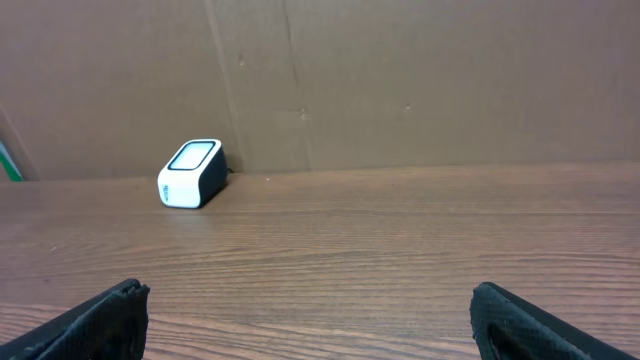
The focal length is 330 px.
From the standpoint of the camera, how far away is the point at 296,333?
31.0 cm

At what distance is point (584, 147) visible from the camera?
0.541 meters

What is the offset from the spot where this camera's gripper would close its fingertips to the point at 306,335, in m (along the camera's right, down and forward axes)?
(-0.010, 0.114, 0.212)

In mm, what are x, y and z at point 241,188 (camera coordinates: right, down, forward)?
(-147, 19, 629)

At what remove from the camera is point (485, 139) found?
572 millimetres

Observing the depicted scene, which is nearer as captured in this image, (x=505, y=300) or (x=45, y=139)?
(x=505, y=300)

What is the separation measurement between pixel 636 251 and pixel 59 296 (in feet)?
2.211

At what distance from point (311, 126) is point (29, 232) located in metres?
0.545

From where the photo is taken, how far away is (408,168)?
0.613 m

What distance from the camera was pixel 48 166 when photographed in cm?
85.0

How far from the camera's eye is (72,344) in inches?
2.59

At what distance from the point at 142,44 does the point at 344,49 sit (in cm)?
40.3

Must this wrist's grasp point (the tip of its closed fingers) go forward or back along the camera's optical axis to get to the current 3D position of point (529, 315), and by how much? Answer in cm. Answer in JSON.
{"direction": "back", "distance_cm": 2.2}

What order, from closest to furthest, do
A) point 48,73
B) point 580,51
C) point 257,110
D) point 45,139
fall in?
1. point 580,51
2. point 257,110
3. point 48,73
4. point 45,139

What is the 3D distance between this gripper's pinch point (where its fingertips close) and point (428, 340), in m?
0.240

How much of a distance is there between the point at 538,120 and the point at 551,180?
10.6cm

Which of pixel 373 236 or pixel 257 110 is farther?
pixel 257 110

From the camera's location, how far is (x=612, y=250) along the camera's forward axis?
353 millimetres

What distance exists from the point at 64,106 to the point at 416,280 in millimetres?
852

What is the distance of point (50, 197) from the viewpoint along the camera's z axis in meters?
0.716

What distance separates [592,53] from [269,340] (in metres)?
0.601

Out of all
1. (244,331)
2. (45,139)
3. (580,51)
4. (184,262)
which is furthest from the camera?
(45,139)

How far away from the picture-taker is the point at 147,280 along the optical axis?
1.345 ft

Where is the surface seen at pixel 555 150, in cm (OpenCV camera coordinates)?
(41.0, -4.9, 55.3)

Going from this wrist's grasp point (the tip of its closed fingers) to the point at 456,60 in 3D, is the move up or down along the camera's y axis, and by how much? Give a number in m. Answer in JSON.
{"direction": "up", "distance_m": 0.229}

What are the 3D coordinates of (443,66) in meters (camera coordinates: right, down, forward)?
(0.210, -0.187, 0.537)

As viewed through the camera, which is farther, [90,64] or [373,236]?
[90,64]
